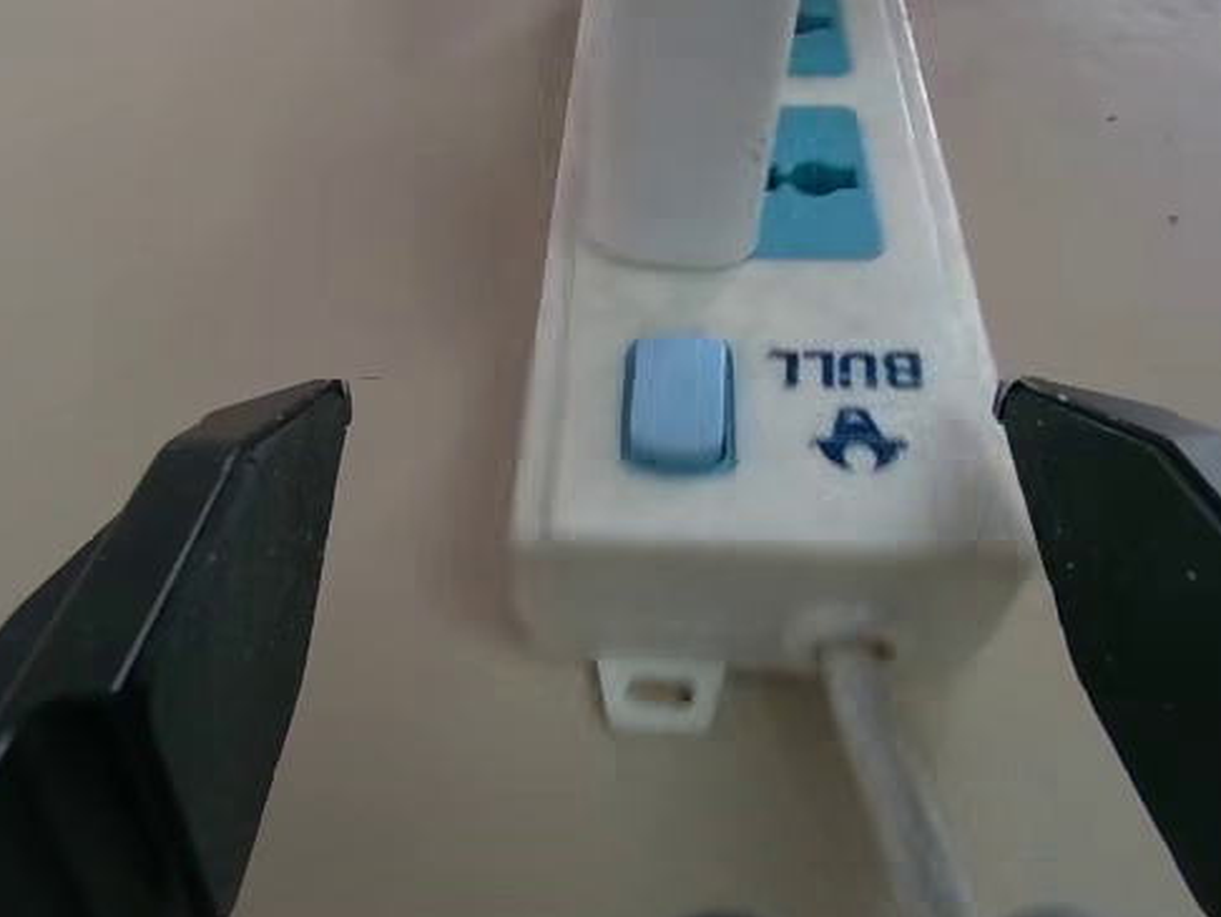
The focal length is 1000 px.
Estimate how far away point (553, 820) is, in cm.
11.4
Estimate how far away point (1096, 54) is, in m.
0.206
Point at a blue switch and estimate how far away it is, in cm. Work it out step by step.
Position in the image: (677, 400)
Opposite edges: (621, 404), (732, 404)
Span in the image = 732 - 621 = 111 px
Real span ~ 1.2 cm
Depth = focal length * real span / span in the image = 1000 * 1.2 / 111 = 10.8 cm
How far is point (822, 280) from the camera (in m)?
0.123
